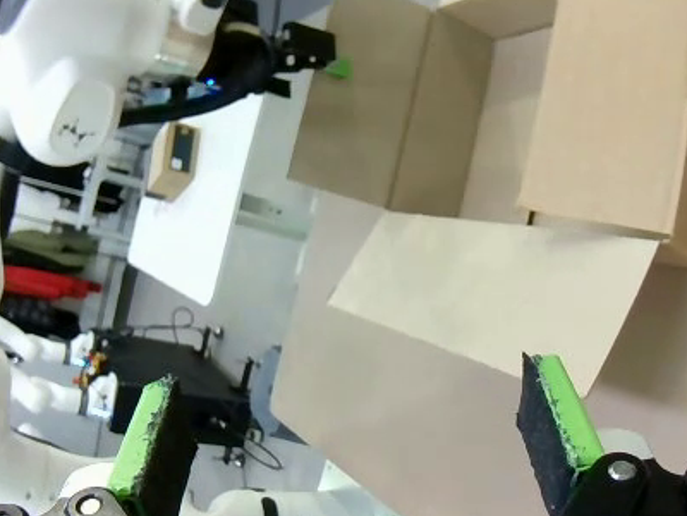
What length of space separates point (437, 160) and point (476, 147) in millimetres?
65

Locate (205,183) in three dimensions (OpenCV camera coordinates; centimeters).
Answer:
(-38.9, -21.0, 172.2)

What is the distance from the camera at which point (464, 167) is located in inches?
28.58

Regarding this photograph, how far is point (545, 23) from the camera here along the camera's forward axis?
2.117ft

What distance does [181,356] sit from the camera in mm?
3210

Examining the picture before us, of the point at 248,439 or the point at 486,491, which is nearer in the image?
the point at 486,491

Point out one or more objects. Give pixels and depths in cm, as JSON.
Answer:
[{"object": "box", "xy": [584, 105], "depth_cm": 43.5}]

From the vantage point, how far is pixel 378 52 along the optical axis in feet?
2.138

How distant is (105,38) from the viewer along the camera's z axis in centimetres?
45.2

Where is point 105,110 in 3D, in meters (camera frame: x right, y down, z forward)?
(-0.198, -0.122, 0.484)

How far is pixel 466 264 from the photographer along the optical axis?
1.822 ft

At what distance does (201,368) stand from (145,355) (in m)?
0.301

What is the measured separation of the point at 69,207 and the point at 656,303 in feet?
14.548

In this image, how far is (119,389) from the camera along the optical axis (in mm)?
2468

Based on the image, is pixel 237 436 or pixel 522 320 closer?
pixel 522 320

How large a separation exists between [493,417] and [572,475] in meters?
0.547

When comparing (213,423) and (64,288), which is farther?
(64,288)

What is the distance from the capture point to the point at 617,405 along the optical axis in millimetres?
500
